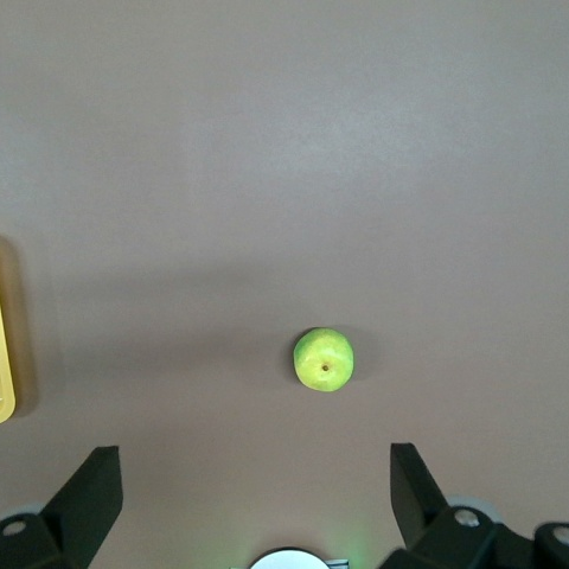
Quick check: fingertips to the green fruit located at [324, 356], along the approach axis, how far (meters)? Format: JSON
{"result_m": 0.415}
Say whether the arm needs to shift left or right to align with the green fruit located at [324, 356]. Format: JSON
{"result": "right"}
